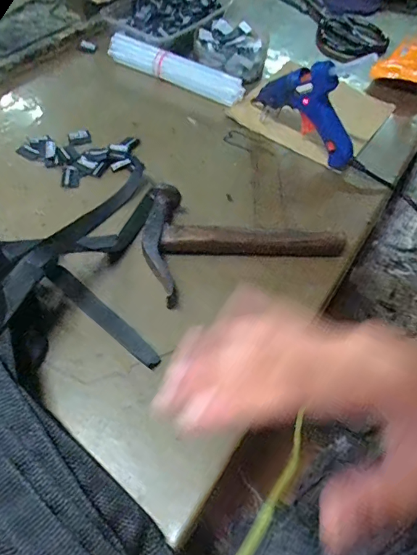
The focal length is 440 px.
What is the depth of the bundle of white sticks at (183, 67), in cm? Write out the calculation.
Endpoints: (109, 42), (243, 96)
Physical size: about 18.3 cm
Size in the image = sqrt((243 - 109)^2 + (96 - 42)^2) = 144 px
Depth = focal length * physical size / size in the image = 440 * 18.3 / 144 = 55.9 cm
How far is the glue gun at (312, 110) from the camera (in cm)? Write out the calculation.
Endpoints: (262, 87), (351, 162)
Physical size: about 12.5 cm
Size in the image = sqrt((351 - 262)^2 + (162 - 87)^2) = 116 px
Depth = focal length * physical size / size in the image = 440 * 12.5 / 116 = 47.4 cm
